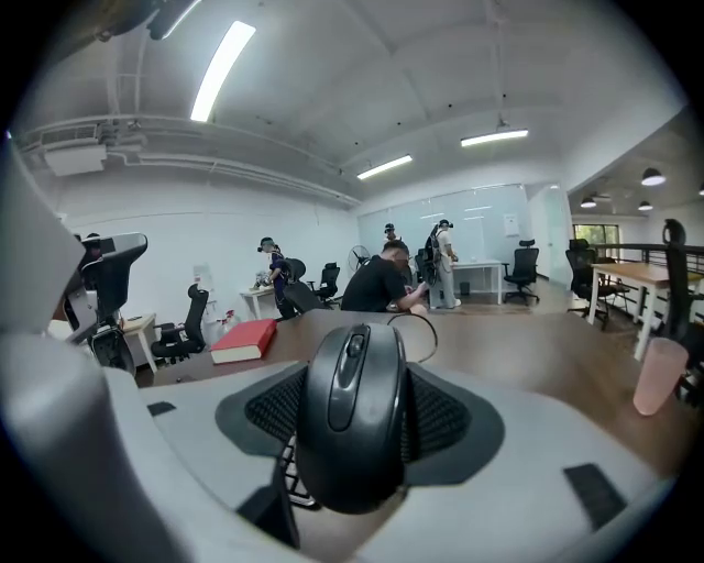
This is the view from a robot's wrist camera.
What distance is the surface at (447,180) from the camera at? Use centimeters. Roughly 320.6 centimeters.
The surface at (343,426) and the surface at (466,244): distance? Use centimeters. Roughly 407.6 centimeters.
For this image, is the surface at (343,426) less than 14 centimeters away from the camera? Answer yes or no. Yes.
